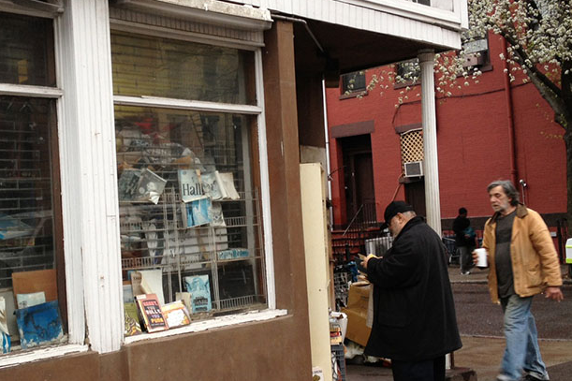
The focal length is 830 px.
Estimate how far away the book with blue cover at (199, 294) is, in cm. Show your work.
Endpoints: (196, 274), (201, 312)
Real size ≈ 28.9 cm
Size in the image = √((201 − 196)² + (312 − 274)²) = 38 px
Distance = focal length × real size / size in the image = 830 × 28.9 / 38 = 631.2 cm
